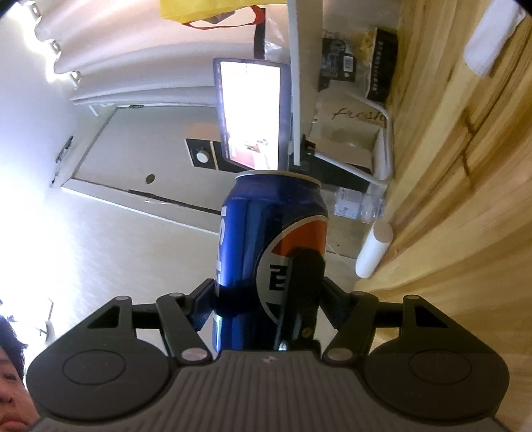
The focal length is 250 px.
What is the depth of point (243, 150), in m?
0.507
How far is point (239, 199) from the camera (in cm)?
11.5
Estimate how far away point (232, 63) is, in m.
0.372
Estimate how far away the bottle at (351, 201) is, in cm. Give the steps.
Actual span: about 6.2 cm
Endpoints: (348, 218), (354, 190)
Span in the image = sqrt((354 - 348)^2 + (218 - 190)^2) = 29 px
Depth = focal length * actual span / span in the image = 250 * 6.2 / 29 = 53.4 cm
